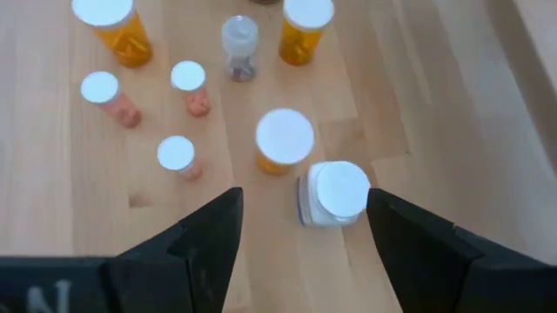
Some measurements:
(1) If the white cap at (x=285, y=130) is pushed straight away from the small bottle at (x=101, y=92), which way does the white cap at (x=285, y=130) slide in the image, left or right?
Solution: right
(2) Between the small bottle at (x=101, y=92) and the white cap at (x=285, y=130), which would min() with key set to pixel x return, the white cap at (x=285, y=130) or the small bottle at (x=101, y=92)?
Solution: the small bottle
